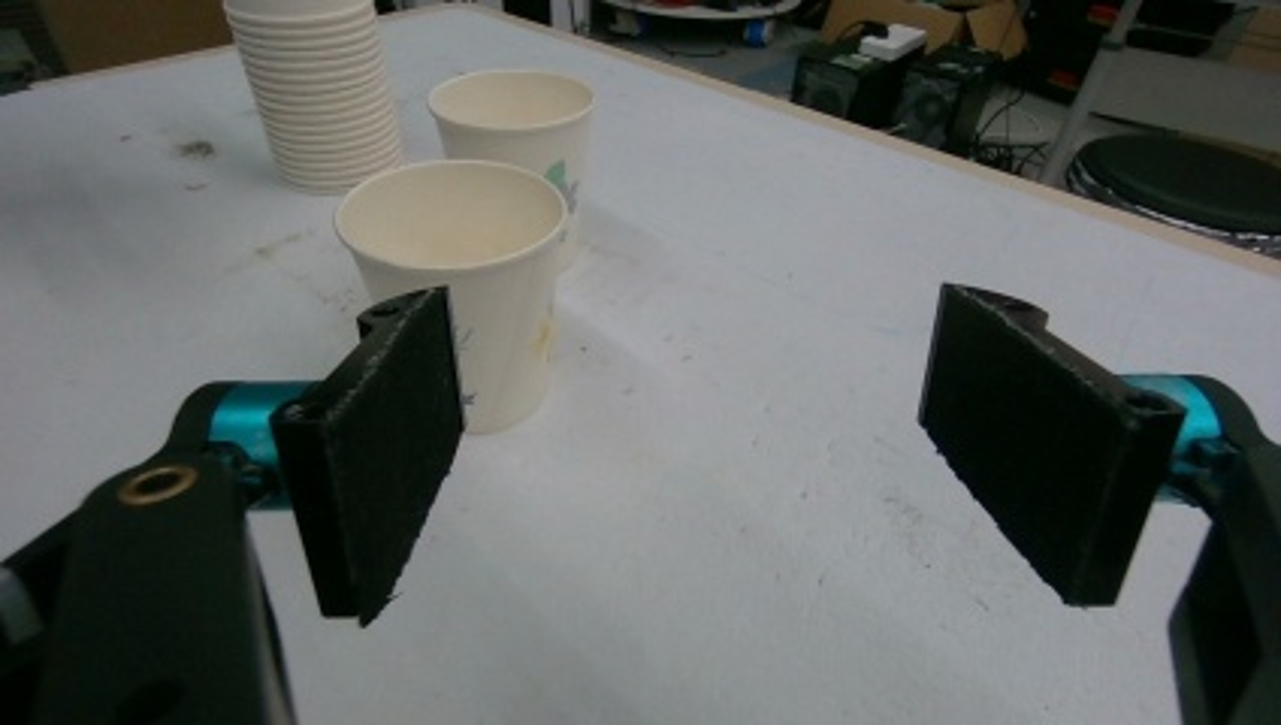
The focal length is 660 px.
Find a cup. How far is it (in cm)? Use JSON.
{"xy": [445, 222], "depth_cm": 24.2}
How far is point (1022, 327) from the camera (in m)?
0.087
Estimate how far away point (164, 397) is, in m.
0.253
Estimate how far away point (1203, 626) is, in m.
0.067
